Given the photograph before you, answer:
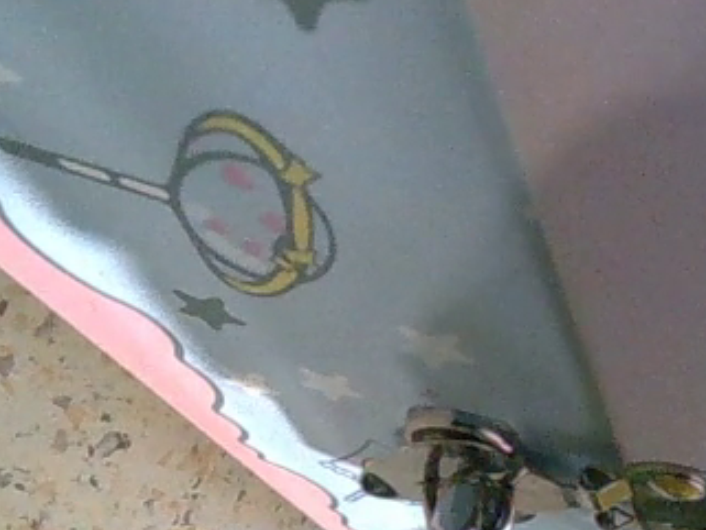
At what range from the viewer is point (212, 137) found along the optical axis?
0.179 ft

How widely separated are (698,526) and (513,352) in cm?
3.1

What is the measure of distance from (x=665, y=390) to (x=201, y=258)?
0.122 ft

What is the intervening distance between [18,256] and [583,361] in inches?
2.18

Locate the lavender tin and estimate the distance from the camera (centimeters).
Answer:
(410, 128), 4.6 centimeters

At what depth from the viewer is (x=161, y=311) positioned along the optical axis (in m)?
0.083

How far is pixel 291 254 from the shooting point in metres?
0.063

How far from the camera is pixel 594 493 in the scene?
0.078 meters

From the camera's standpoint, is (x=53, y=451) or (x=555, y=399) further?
(x=53, y=451)

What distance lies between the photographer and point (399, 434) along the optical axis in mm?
85

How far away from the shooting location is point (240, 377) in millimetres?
91

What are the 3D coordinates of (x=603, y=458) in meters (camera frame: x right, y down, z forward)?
(0.021, 0.016, 0.070)

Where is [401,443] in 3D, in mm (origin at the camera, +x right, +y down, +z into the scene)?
(5, 18, 86)

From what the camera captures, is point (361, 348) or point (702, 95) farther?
point (361, 348)

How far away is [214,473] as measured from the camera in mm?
146

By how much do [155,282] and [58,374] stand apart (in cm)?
4.8

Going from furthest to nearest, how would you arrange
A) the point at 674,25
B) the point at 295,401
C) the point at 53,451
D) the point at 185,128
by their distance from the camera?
the point at 53,451 → the point at 295,401 → the point at 185,128 → the point at 674,25

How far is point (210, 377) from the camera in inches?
3.76
